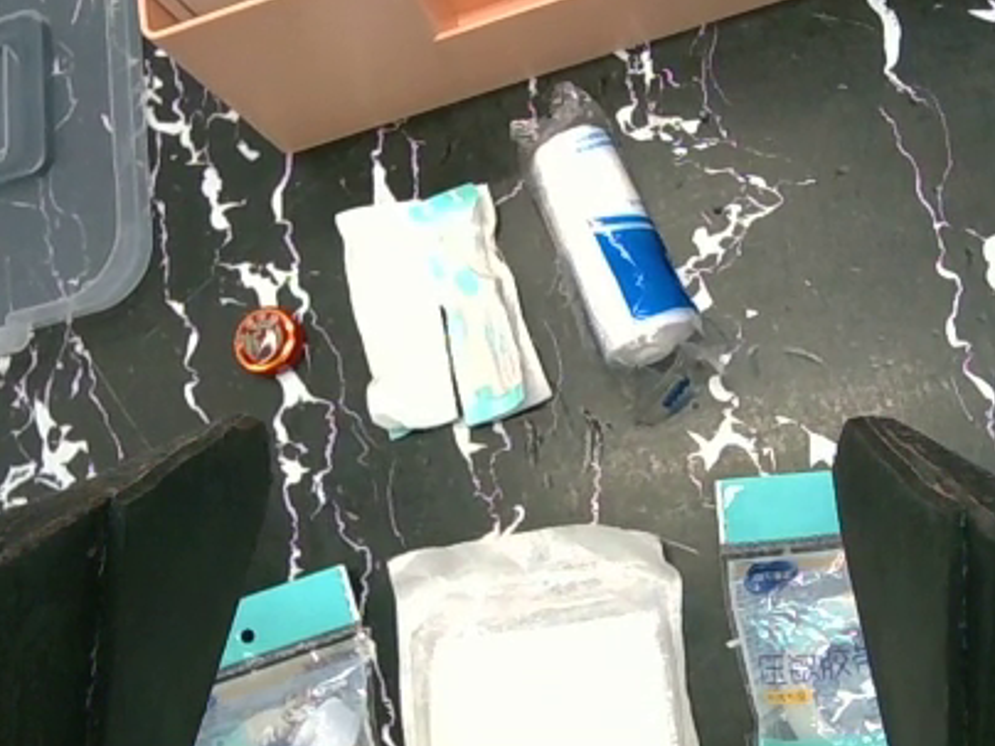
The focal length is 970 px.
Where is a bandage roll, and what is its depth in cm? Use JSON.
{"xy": [641, 313], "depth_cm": 31.0}
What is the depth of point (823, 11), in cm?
36.1
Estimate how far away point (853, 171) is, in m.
0.342
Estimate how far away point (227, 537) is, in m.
0.130
